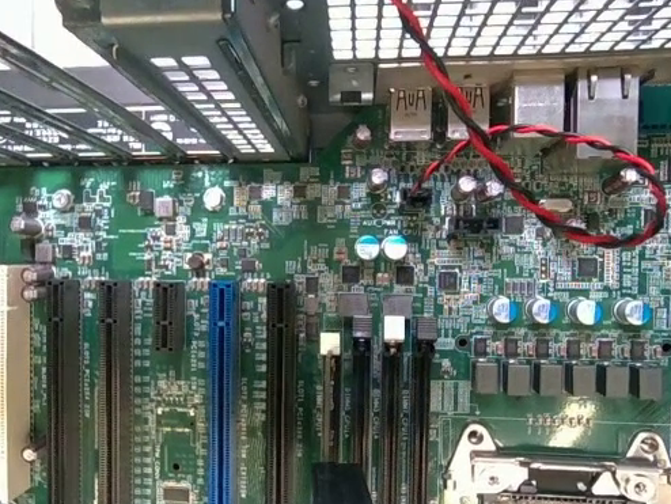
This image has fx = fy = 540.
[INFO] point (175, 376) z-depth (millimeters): 192
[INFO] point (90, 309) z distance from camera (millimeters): 193
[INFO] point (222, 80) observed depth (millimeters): 110
